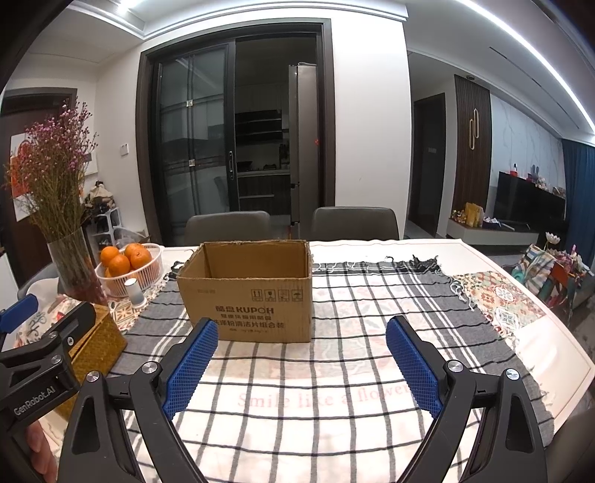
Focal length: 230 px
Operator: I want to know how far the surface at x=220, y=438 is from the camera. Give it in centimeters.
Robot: 23.2
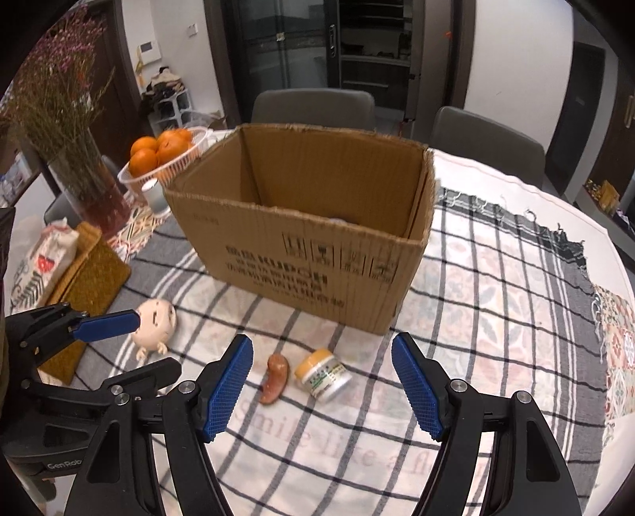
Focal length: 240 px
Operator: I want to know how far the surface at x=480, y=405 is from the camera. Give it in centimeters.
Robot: 6.0
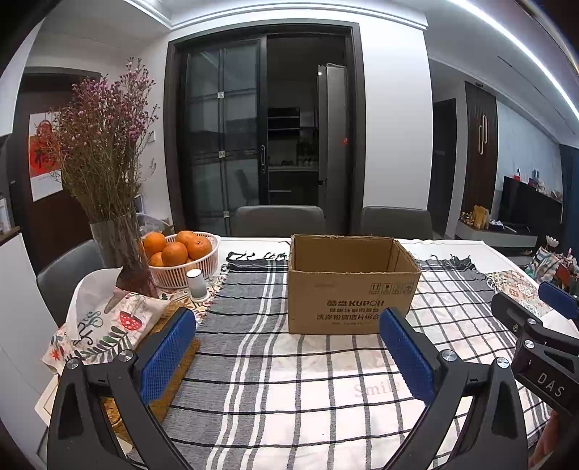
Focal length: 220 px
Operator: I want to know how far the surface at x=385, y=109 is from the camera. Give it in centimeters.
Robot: 129.6
